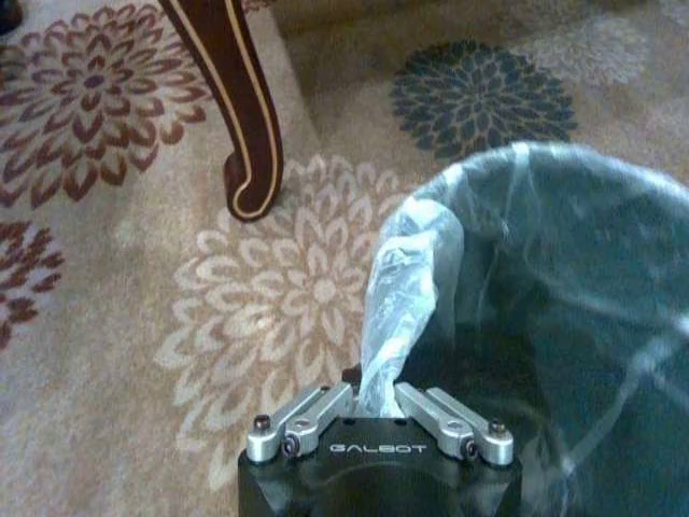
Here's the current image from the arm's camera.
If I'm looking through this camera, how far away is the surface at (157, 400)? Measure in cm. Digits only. 44.3
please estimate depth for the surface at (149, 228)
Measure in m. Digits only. 0.587
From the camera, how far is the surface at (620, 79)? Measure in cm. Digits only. 76.7
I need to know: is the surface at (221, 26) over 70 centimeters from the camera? No
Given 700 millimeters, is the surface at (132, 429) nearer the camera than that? Yes
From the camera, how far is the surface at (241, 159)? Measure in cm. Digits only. 53.4
